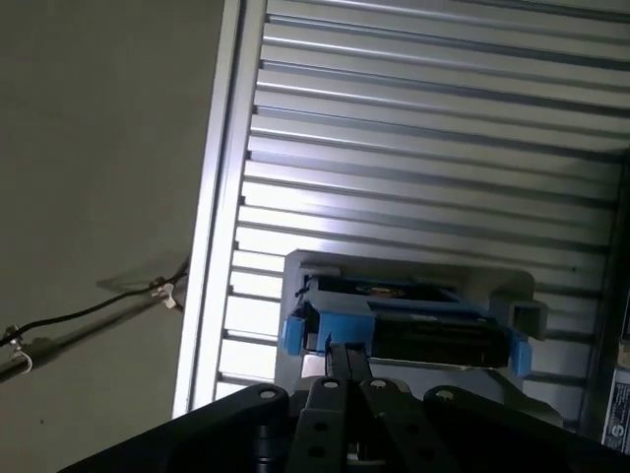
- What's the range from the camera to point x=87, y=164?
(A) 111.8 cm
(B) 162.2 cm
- (A) 111.8 cm
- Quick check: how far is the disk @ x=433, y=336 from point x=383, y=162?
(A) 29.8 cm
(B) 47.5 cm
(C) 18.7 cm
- (C) 18.7 cm
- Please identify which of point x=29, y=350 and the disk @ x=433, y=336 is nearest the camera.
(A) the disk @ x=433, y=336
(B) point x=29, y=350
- (A) the disk @ x=433, y=336
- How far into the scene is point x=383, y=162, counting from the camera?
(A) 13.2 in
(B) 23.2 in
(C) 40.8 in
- (A) 13.2 in
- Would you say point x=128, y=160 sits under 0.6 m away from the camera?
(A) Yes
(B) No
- (B) No
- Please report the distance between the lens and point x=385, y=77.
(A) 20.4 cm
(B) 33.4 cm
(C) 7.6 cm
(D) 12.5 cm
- (B) 33.4 cm
